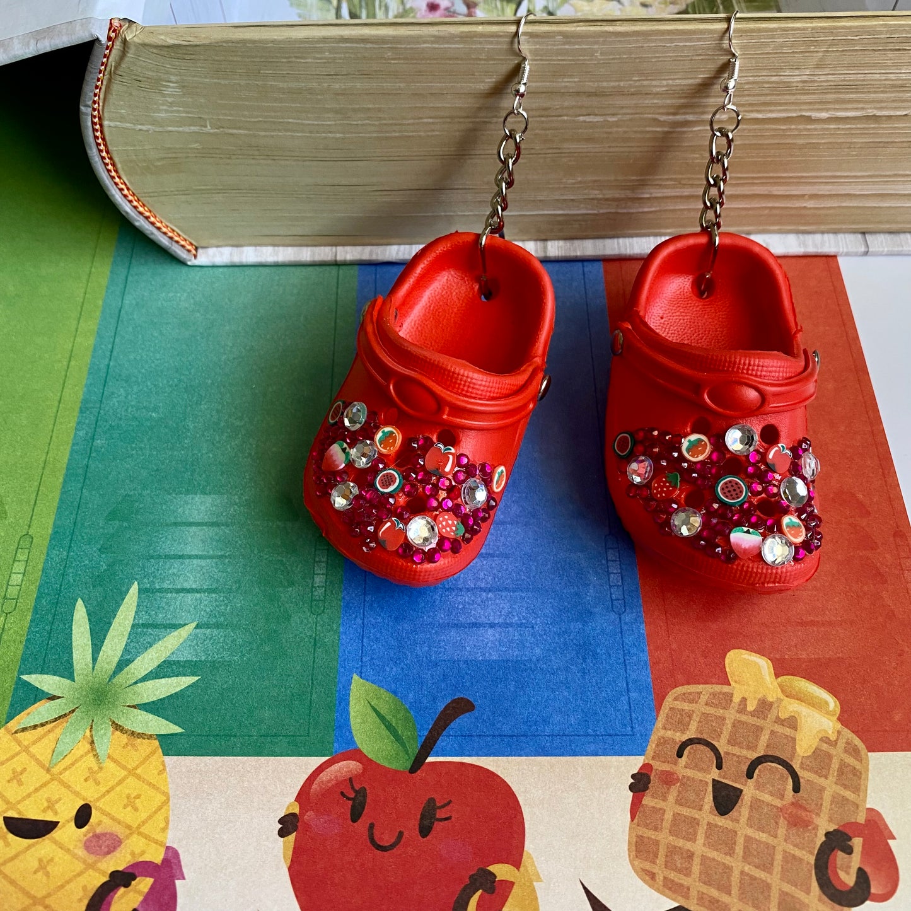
the silver chain at pixel column 720, row 159 longest visible dimension: 5.2 centimeters.
the red croc shoe earring at pixel column 714, row 400 width, estimated: 3.6 centimeters.
Distance (the croc heel strap at pixel column 717, row 382, the red croc shoe earring at pixel column 714, row 400): 0.3 centimeters.
the red croc shoe earring at pixel column 714, row 400 vs the croc heel strap at pixel column 717, row 382 (larger): The red croc shoe earring.
the red croc shoe earring at pixel column 714, row 400 distance from lens: 21.1 centimeters.
